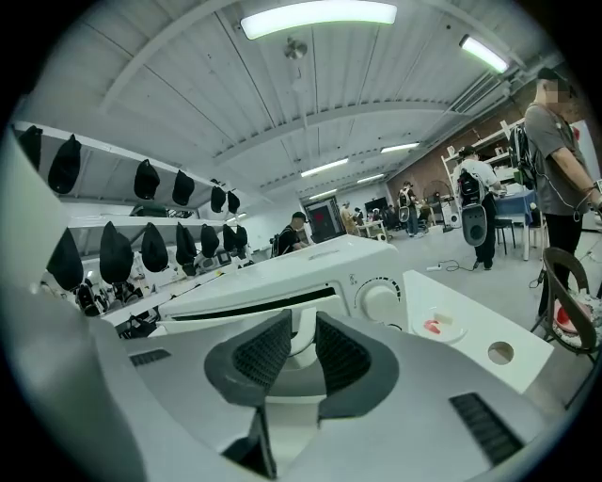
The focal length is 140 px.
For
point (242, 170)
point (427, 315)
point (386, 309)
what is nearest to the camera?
point (386, 309)

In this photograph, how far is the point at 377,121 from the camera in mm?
2269

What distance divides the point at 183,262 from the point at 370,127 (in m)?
3.854

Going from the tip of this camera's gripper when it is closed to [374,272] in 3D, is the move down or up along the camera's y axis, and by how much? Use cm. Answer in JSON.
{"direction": "up", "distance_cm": 2.2}

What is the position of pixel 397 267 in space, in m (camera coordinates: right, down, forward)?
(0.101, 0.027, 0.135)

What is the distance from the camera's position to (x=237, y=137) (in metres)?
1.876

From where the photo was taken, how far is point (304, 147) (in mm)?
2768

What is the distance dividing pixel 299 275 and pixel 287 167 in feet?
12.661

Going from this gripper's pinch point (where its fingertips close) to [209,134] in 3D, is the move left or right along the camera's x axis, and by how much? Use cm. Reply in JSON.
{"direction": "left", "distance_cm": 136.6}

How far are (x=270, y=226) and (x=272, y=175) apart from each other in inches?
60.48

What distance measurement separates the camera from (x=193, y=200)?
1.327 meters

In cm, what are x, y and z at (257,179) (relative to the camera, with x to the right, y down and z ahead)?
(-124.2, -170.5, 355.0)

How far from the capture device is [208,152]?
1.912m

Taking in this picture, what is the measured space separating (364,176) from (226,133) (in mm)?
4172

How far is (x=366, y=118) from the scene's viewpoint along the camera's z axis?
83.45 inches

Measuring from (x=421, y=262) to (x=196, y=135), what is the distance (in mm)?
4099

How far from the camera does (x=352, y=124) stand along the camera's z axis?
229.3 centimetres

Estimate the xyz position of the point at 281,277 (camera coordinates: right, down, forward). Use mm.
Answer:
(-26, 42, 165)

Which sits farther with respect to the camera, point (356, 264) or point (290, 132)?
point (290, 132)

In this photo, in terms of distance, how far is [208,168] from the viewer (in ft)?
7.063

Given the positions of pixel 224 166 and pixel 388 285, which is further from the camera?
pixel 224 166

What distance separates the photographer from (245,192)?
11.404ft

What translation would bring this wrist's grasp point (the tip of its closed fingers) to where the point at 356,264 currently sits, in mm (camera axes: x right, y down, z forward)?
(61, -31, 34)

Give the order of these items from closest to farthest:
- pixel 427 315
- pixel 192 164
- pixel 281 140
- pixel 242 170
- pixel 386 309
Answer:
pixel 386 309 → pixel 427 315 → pixel 192 164 → pixel 281 140 → pixel 242 170

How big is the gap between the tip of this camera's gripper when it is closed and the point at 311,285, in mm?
47

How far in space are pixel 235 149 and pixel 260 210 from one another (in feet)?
7.823

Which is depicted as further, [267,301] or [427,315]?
[427,315]
